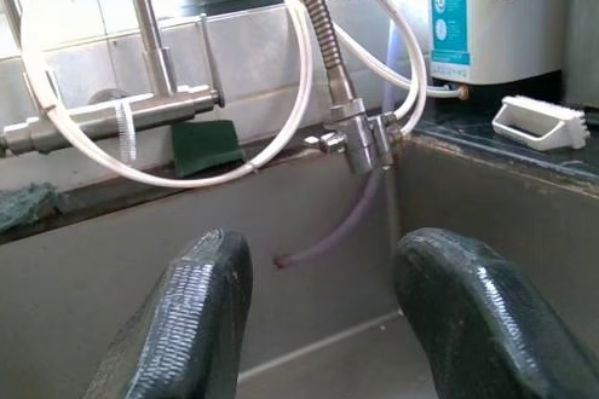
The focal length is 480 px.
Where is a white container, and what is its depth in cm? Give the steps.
Location: (488, 38)
Edges: (430, 5), (564, 5)
Size in pixels = 564 - 430 = 134 px
Actual size ≈ 11.8 cm
Depth = focal length · actual size / size in pixels = 480 · 11.8 / 134 = 42.3 cm
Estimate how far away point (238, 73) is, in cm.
46.7
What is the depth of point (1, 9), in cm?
37.2
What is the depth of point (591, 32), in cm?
35.2
